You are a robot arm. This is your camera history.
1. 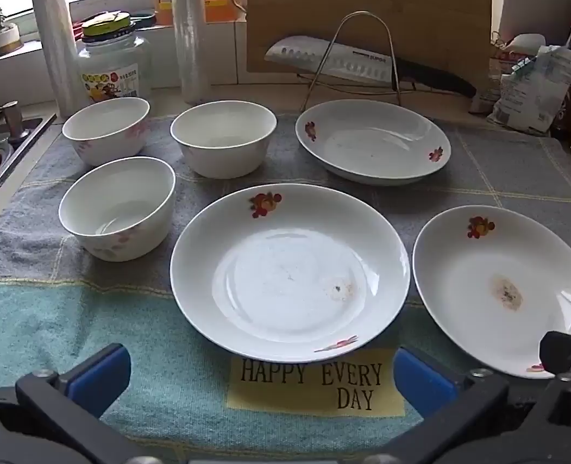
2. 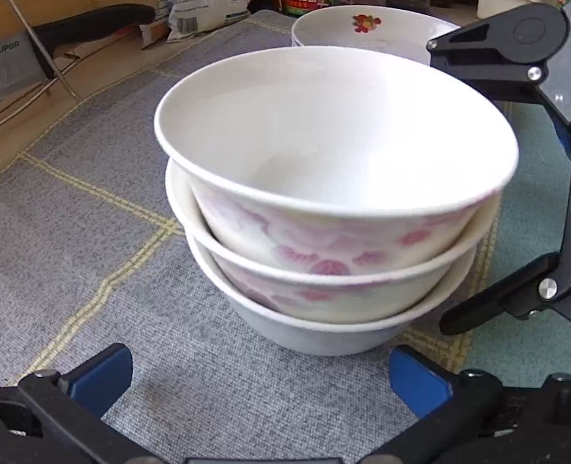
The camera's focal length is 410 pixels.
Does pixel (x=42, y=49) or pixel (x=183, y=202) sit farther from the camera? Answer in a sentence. My answer is pixel (x=42, y=49).
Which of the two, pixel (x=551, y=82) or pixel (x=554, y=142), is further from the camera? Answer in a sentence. Pixel (x=554, y=142) is the farther one.
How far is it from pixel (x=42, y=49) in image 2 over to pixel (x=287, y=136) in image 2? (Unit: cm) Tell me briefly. Estimated: 22.9 centimetres.
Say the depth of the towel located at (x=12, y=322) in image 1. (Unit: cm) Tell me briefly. Roughly 28.2 centimetres from the viewpoint.
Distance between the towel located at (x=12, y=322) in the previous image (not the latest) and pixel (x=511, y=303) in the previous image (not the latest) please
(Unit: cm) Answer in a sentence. The distance is about 42.5 centimetres.
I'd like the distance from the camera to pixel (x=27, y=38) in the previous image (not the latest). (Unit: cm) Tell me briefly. 62.3 centimetres, roughly.
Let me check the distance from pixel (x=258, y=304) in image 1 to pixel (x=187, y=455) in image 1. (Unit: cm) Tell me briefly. About 12.4 centimetres.
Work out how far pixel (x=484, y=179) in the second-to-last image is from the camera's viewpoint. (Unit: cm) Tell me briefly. Maybe 44.1 centimetres.
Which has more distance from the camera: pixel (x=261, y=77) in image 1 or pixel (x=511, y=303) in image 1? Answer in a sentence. Pixel (x=261, y=77) in image 1 sits farther back.
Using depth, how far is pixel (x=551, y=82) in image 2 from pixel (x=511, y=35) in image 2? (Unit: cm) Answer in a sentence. That's roughly 3.8 centimetres.
